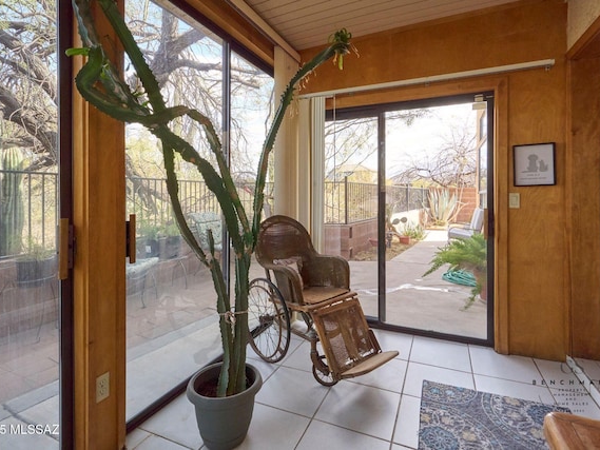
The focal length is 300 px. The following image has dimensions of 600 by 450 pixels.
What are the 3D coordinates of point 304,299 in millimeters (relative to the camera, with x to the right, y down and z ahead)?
(31, 519, 2050)

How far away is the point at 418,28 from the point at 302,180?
1.63m

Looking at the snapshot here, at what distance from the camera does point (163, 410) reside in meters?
1.77

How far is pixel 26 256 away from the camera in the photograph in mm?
1246

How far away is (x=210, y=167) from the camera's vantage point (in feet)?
4.36

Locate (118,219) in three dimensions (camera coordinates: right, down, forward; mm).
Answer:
(-887, -25, 1466)

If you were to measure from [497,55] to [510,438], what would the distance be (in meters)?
2.61

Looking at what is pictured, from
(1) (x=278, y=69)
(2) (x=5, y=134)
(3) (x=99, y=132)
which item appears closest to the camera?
(2) (x=5, y=134)

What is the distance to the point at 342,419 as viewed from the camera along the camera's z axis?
1673 mm

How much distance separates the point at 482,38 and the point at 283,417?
122 inches

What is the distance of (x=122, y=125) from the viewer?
4.81 ft

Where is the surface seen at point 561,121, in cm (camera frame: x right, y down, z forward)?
(194, -77, 216)

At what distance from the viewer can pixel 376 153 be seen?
2836 mm

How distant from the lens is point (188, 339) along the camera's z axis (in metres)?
2.05

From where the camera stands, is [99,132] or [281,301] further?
[281,301]

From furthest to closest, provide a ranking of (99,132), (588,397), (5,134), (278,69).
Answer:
(278,69), (588,397), (99,132), (5,134)

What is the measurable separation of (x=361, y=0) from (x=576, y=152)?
75.9 inches

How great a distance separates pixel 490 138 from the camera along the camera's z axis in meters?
2.45

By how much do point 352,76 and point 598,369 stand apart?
2939mm

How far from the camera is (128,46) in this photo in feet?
3.63

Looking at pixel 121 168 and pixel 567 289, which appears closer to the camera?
pixel 121 168

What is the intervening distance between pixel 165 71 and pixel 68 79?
24.4 inches

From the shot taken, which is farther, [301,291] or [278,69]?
[278,69]
